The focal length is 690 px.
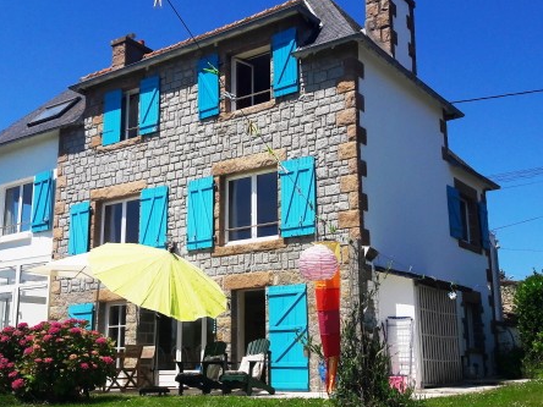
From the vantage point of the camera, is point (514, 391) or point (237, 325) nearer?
point (514, 391)

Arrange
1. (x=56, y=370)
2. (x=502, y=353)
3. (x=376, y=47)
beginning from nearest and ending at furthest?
(x=56, y=370)
(x=376, y=47)
(x=502, y=353)

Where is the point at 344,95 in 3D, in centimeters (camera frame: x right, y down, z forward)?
(118, -174, 1126)

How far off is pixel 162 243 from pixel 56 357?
3793 mm

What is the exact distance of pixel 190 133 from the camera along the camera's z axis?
13.0m

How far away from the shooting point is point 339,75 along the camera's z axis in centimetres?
1140

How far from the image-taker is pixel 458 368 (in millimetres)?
12231

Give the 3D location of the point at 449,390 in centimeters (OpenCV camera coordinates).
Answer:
(263, 277, 1025)

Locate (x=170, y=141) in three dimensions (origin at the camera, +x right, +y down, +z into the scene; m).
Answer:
(-1.92, -1.19, 13.20)

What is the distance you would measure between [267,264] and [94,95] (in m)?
5.90

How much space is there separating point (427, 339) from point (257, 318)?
3.56 m

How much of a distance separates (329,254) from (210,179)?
4111 mm

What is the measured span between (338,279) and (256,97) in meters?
4.17

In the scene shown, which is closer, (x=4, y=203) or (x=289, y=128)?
(x=289, y=128)

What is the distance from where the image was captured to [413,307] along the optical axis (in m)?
10.9

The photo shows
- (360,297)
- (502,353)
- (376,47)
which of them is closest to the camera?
(360,297)

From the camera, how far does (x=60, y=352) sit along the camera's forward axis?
9.27 m

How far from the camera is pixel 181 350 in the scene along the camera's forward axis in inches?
477

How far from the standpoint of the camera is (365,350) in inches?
290

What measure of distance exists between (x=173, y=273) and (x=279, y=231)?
10.9 ft

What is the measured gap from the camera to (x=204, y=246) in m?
12.1

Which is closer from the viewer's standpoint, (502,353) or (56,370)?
(56,370)

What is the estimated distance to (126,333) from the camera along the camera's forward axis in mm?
12645
